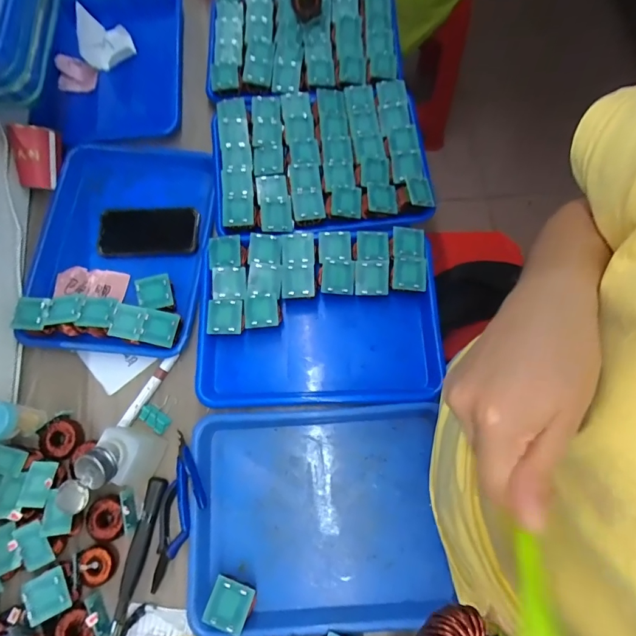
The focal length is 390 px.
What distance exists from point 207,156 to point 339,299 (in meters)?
0.328

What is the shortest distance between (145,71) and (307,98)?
12.83 inches

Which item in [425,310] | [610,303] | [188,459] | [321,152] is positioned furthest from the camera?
[321,152]

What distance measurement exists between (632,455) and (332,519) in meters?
0.395

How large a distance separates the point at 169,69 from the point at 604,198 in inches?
29.12

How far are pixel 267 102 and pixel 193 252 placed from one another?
286 mm

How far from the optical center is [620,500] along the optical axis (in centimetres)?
18.5

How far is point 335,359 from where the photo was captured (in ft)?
1.820

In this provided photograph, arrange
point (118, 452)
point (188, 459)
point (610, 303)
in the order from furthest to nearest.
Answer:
point (188, 459) → point (118, 452) → point (610, 303)

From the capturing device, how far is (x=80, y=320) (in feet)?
1.759

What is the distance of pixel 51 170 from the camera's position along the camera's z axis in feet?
2.039

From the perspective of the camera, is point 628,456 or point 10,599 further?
point 10,599

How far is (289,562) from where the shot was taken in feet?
1.601

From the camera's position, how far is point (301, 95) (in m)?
0.662

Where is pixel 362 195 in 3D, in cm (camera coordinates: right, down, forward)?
(6.7, -18.4, 59.3)

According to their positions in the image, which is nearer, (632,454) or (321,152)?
(632,454)

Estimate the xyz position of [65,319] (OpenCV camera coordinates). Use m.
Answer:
(-0.343, 0.002, 0.537)

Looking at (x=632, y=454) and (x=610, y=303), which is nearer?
(x=632, y=454)

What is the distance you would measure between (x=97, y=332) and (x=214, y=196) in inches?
10.31

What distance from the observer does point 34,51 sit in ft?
1.681

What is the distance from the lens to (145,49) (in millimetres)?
767

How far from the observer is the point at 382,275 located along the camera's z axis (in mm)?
538

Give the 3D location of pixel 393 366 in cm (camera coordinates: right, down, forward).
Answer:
(10.4, 6.8, 54.5)
